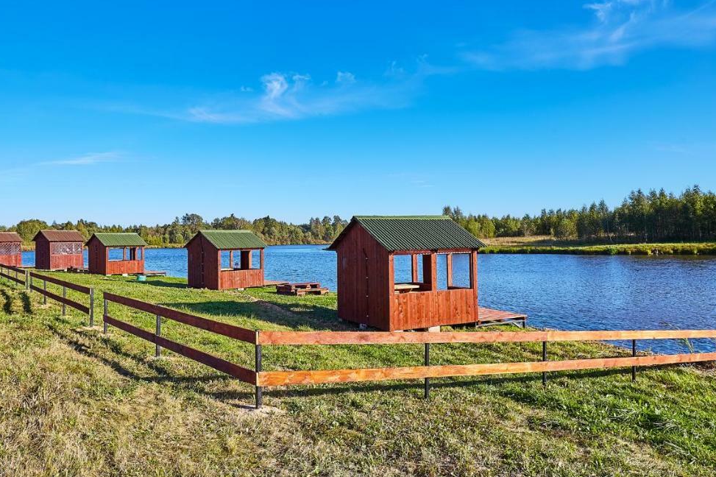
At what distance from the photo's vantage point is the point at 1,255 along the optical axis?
48.0m

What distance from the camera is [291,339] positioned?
7.98 metres

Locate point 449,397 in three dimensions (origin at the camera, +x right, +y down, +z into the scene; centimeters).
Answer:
(157, 279, 892)

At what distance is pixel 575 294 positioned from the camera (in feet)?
116

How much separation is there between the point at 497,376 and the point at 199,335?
7.83 metres

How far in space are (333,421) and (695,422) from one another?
584 cm

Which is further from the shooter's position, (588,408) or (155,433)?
(588,408)

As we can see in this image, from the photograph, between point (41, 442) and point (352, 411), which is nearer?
point (41, 442)

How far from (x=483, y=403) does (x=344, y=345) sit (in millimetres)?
6067

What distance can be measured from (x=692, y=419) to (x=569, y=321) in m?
16.5

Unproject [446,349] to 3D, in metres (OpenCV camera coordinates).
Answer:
(2.36, 3.01, 13.81)

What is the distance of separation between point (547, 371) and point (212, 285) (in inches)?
943

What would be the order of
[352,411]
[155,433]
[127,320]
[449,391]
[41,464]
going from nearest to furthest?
[41,464] < [155,433] < [352,411] < [449,391] < [127,320]

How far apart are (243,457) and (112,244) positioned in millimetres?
39141

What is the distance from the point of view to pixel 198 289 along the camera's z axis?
30469 mm

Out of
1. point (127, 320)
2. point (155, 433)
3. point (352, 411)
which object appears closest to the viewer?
point (155, 433)

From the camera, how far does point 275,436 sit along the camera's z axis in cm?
667

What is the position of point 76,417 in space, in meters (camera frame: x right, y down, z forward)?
(-3.90, 2.48, 6.69)

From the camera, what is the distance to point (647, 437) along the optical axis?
25.1ft

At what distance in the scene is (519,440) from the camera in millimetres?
7033

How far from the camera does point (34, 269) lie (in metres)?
46.0

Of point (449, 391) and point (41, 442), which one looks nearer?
point (41, 442)

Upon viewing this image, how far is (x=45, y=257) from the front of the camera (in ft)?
151
